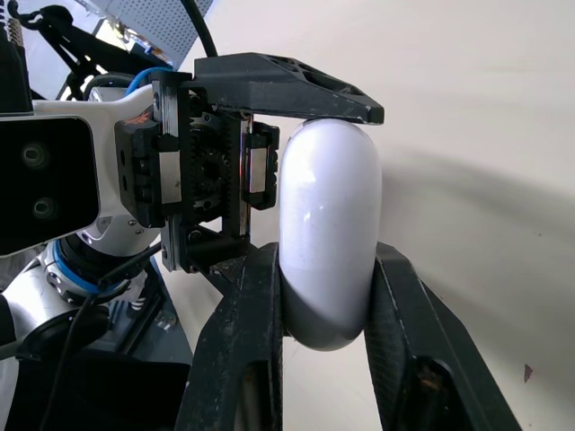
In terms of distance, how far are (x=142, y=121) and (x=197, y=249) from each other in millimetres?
54

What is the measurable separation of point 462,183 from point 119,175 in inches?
6.91

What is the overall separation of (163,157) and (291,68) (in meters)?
0.06

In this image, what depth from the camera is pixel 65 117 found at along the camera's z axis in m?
0.12

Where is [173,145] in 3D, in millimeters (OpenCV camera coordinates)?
(-42, -26, 126)

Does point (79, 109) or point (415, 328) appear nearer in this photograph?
point (415, 328)

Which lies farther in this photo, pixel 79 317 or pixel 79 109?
pixel 79 317

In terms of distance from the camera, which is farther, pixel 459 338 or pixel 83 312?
pixel 83 312

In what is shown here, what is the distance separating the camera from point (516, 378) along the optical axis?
0.15 m

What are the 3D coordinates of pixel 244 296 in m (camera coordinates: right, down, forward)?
(-0.009, 0.016, 0.069)

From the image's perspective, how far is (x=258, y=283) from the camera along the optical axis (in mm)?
72

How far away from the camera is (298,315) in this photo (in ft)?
0.24

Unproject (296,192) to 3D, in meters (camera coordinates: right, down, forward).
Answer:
(0.001, -0.005, 0.073)

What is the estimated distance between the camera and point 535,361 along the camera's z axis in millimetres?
146

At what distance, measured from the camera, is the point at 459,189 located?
19.7 centimetres

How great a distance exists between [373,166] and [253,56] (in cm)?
5.5

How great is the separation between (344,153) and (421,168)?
0.17 m

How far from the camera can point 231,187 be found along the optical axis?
0.476ft

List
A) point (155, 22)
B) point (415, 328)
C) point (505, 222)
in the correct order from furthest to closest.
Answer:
point (155, 22)
point (505, 222)
point (415, 328)

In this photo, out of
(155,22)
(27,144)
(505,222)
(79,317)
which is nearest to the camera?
(27,144)

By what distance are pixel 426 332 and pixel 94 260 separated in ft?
0.86

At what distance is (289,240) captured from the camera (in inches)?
2.94

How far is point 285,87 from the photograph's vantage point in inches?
3.49
